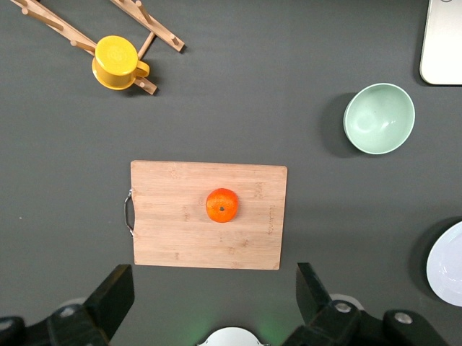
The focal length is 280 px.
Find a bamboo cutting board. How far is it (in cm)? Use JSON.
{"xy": [175, 234], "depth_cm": 62.1}
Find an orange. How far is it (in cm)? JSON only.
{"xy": [221, 203], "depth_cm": 54.9}
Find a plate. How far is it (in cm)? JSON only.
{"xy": [445, 257], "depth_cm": 63.3}
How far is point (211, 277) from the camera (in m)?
0.65
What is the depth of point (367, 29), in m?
0.56
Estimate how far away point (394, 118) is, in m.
0.56
